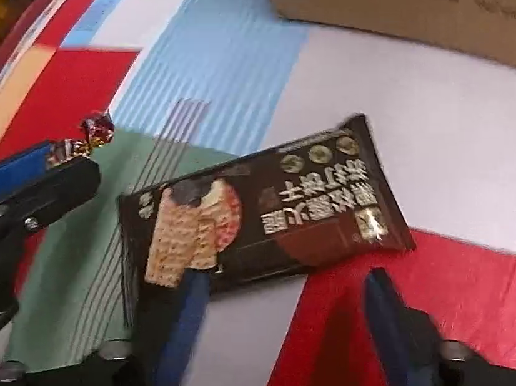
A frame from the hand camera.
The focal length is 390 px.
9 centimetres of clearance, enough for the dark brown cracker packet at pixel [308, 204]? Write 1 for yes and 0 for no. 1
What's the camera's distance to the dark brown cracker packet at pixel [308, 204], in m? It's about 0.129 metres away.
